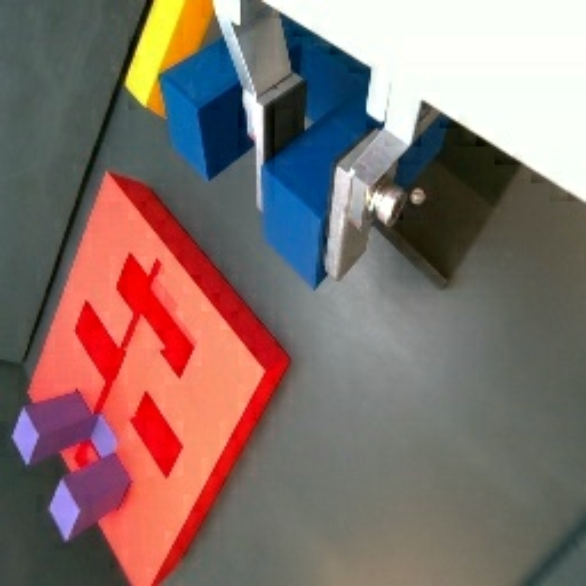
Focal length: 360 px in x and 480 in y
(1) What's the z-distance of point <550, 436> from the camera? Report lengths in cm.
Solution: 25.1 centimetres
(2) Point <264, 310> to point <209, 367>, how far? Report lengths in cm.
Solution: 6.9 centimetres
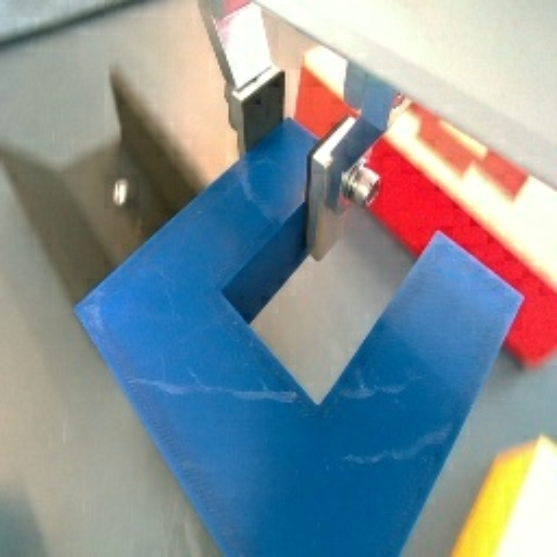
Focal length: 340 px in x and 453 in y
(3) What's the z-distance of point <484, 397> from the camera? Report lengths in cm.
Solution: 21.9 centimetres
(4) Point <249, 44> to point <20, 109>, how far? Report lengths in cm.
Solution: 25.6 centimetres
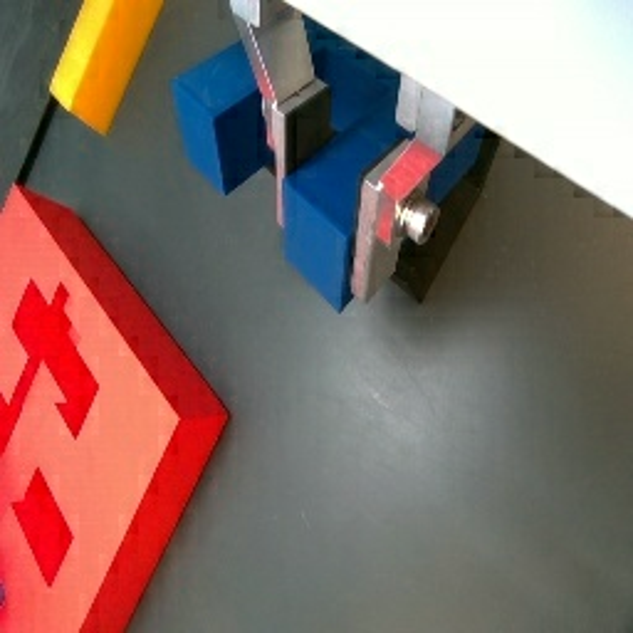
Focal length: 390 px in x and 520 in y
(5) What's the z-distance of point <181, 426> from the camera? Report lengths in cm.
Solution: 22.7 centimetres
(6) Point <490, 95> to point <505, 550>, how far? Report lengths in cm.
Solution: 18.8 centimetres
